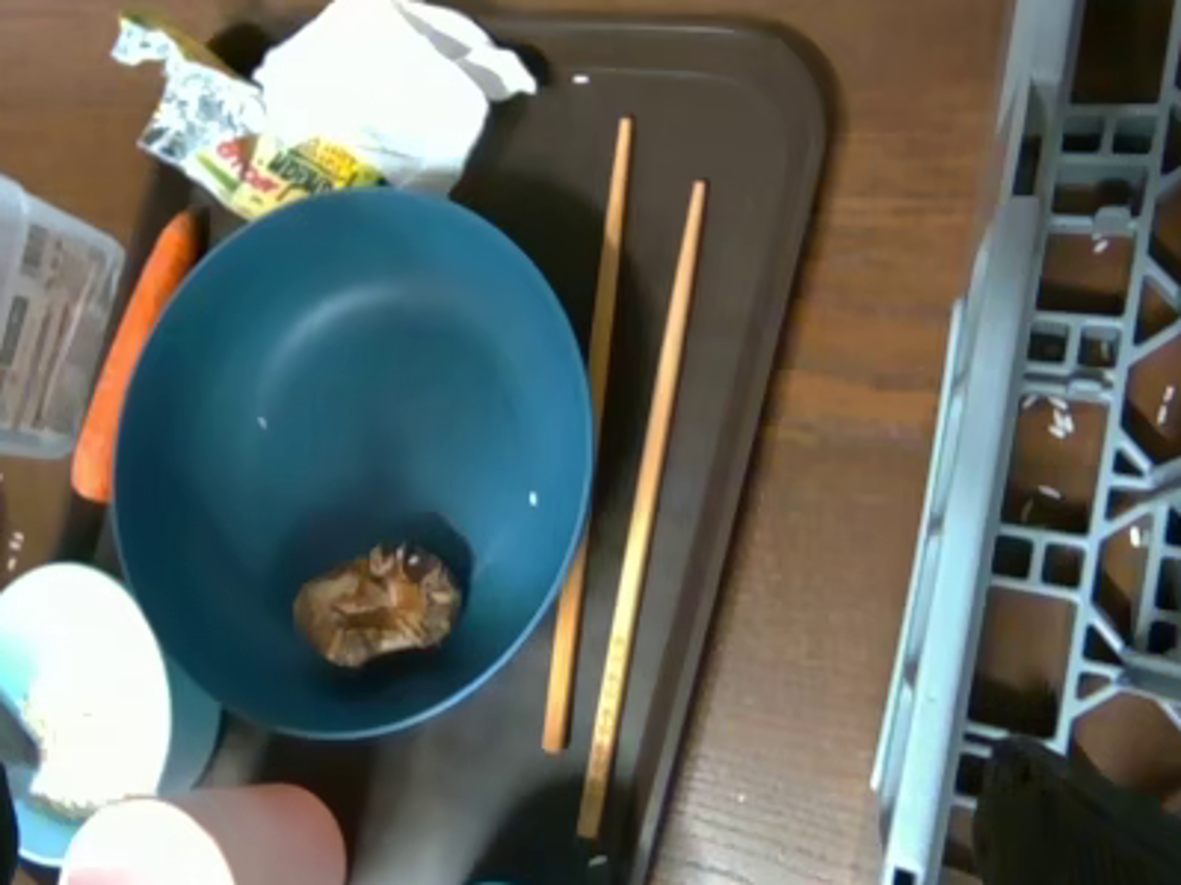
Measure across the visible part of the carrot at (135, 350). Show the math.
Real span ~ 13.6 cm
Opposite edges: (84, 495), (184, 213)
Span in pixels = sqrt((184 - 84)**2 + (495 - 213)**2) = 299 px
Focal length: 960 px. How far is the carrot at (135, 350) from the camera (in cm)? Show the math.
Depth = focal length * real span / span in pixels = 960 * 13.6 / 299 = 43.7 cm
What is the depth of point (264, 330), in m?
0.406
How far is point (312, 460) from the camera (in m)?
0.408
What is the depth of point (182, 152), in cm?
43.5
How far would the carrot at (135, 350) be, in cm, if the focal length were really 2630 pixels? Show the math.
Depth = focal length * real span / span in pixels = 2630 * 13.6 / 299 = 119.6 cm
